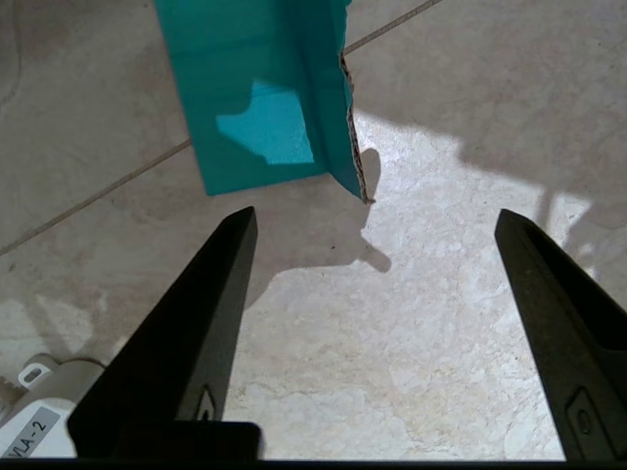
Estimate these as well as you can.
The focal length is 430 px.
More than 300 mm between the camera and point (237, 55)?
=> No.
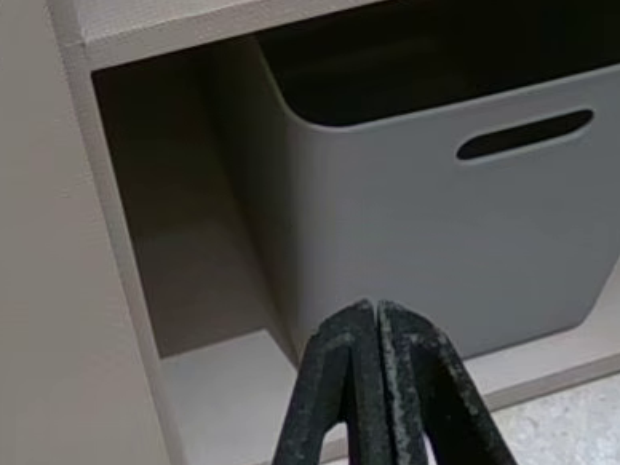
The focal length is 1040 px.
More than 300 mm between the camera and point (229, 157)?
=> Yes.
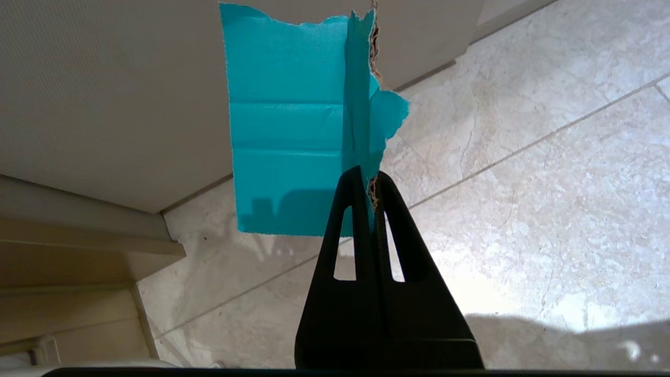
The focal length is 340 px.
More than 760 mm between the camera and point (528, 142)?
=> No.
